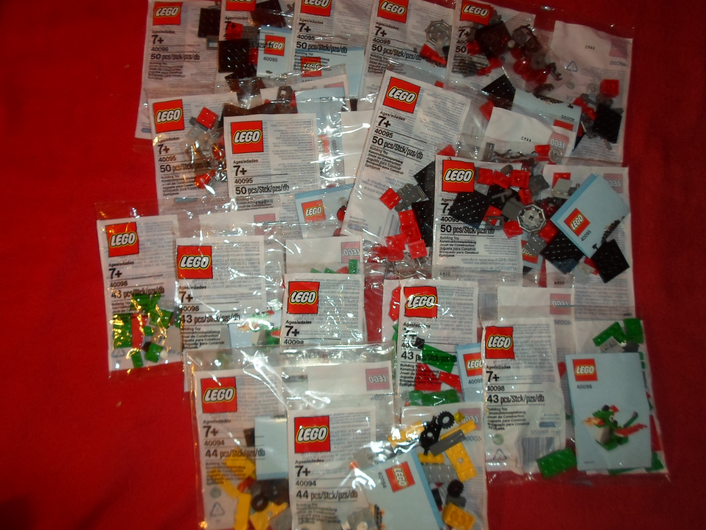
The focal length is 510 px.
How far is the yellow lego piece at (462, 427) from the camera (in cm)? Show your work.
Opposite edges: (439, 440), (475, 422)
True size ≈ 3.6 cm
Size in the image = √((475 − 439)² + (440 − 422)²) = 40 px
Distance = focal length × true size / size in the image = 510 × 3.6 / 40 = 45.9 cm
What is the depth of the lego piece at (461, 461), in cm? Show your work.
Opposite edges: (453, 445), (470, 478)
True size ≈ 3.4 cm
Size in the image = √((470 − 453)² + (478 − 445)²) = 37 px
Distance = focal length × true size / size in the image = 510 × 3.4 / 37 = 46.9 cm
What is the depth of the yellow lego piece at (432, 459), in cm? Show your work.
Opposite edges: (418, 458), (444, 458)
True size ≈ 2.3 cm
Size in the image = 444 − 418 = 26 px
Distance = focal length × true size / size in the image = 510 × 2.3 / 26 = 45.1 cm
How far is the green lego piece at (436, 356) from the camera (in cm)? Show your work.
Opposite edges: (421, 352), (454, 364)
True size ≈ 3.2 cm
Size in the image = √((454 − 421)² + (364 − 352)²) = 35 px
Distance = focal length × true size / size in the image = 510 × 3.2 / 35 = 46.6 cm
